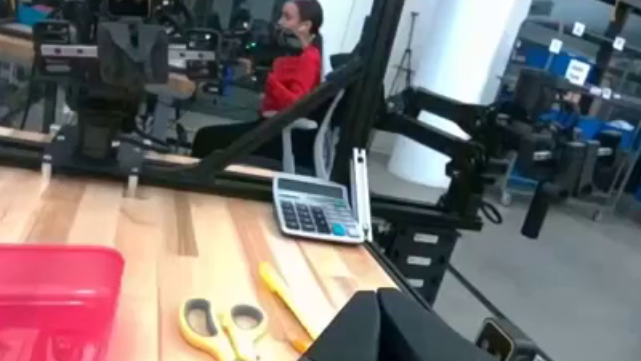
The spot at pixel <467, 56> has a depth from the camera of 3955 mm.
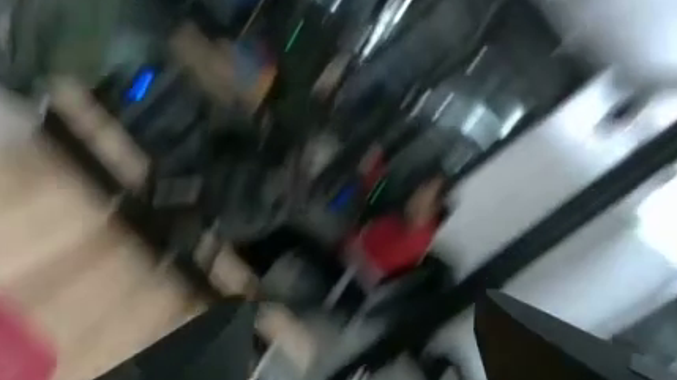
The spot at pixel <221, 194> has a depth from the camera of 554 mm.
